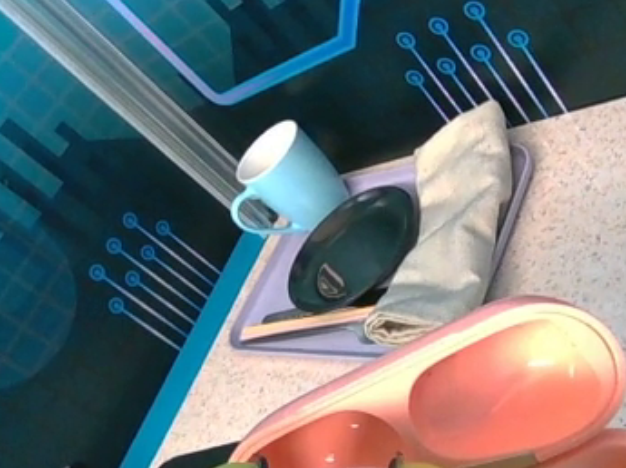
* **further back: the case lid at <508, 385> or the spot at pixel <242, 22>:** the spot at pixel <242, 22>
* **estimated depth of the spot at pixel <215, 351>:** 770mm
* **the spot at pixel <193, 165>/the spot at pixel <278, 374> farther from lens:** the spot at pixel <193, 165>
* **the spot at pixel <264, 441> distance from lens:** 102mm
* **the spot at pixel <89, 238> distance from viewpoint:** 792mm
